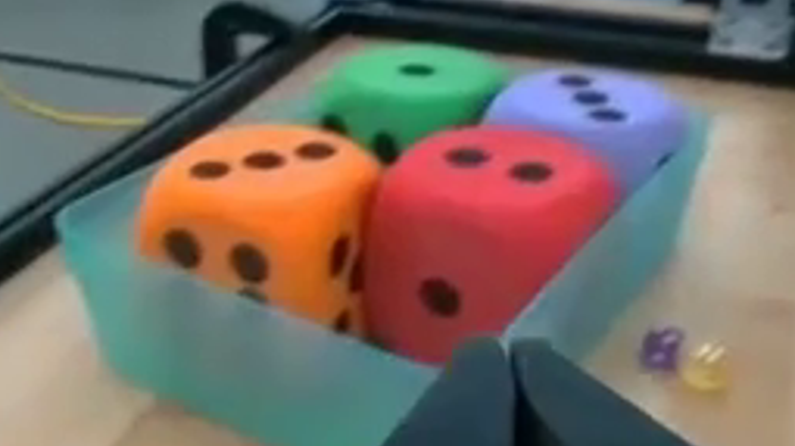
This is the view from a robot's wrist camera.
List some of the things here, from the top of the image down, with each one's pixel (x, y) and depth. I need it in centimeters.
small green die: [388, 101], 46.0 cm
small purple die: [628, 123], 42.8 cm
small purple die: [659, 350], 41.3 cm

